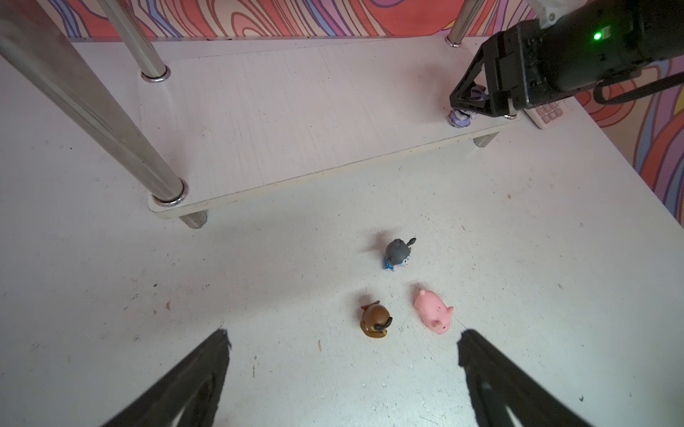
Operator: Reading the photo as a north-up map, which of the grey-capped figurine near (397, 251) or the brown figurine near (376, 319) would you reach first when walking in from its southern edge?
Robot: the brown figurine
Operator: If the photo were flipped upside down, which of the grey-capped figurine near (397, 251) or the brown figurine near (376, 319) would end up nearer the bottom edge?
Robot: the grey-capped figurine
